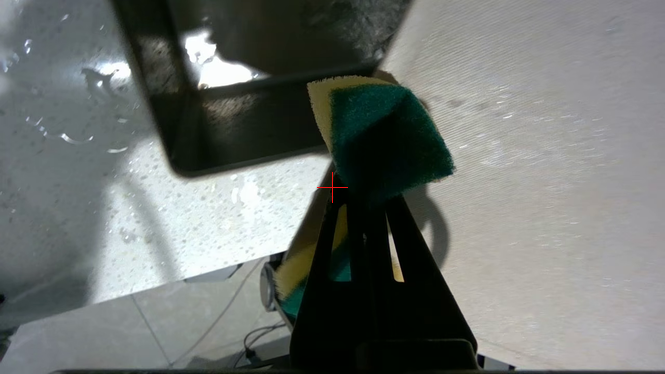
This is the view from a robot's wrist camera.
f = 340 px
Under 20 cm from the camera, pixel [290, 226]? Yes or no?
No
